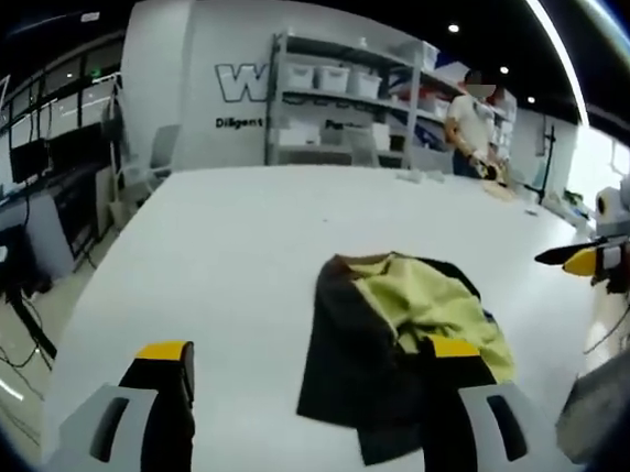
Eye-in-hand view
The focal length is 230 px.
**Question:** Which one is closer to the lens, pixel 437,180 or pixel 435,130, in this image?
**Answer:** pixel 437,180

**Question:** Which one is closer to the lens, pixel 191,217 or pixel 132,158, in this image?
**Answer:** pixel 191,217

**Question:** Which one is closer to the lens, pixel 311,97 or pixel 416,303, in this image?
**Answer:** pixel 416,303

